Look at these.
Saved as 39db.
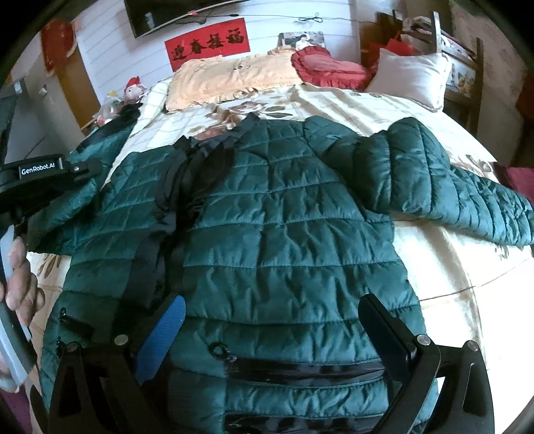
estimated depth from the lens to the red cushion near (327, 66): 0.66 m
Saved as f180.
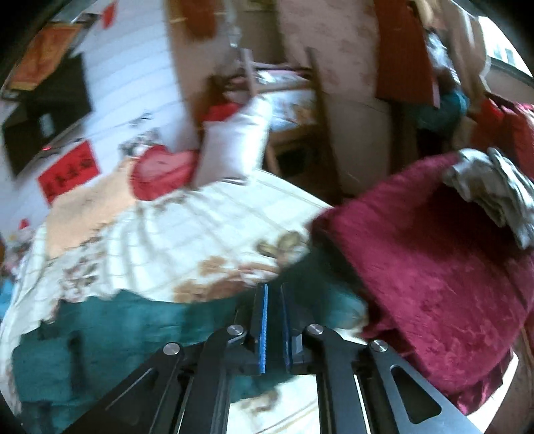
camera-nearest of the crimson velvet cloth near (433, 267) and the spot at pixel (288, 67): The crimson velvet cloth near (433, 267)
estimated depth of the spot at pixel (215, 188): 0.62 m
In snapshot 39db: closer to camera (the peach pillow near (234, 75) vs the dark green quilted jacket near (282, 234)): The dark green quilted jacket
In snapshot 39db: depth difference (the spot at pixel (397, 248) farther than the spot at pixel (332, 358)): 0.07 m
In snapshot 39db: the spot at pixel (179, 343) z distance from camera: 0.13 m
